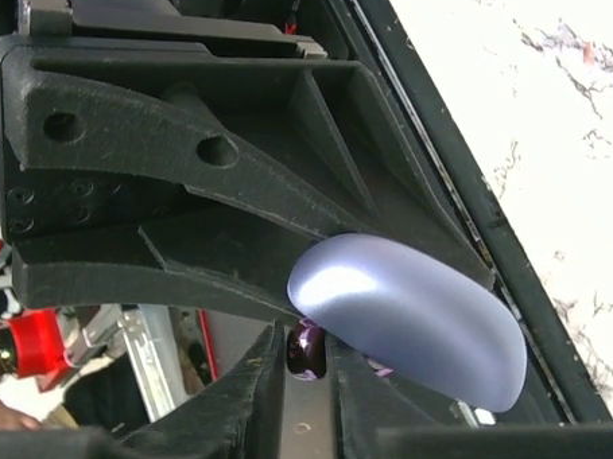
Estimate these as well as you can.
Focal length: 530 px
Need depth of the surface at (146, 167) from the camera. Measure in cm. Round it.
13cm
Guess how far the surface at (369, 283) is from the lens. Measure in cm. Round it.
11cm
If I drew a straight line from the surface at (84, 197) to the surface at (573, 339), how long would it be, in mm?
298mm
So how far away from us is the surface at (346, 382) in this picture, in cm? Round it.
10cm
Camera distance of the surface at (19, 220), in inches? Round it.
6in
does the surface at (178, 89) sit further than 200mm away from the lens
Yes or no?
No
